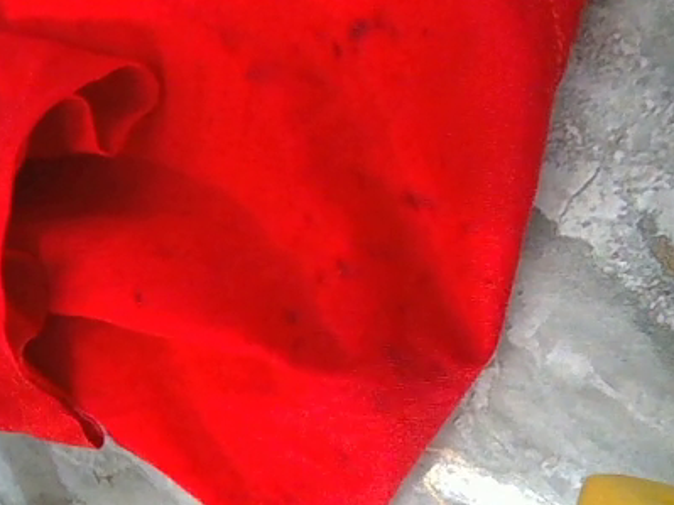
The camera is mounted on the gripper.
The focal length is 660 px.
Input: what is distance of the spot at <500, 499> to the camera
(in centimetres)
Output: Estimated at 13.6 centimetres.
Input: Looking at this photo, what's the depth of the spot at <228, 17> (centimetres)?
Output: Roughly 15.5 centimetres from the viewpoint.
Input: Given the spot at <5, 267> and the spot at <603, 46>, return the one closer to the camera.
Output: The spot at <603, 46> is nearer the lens.
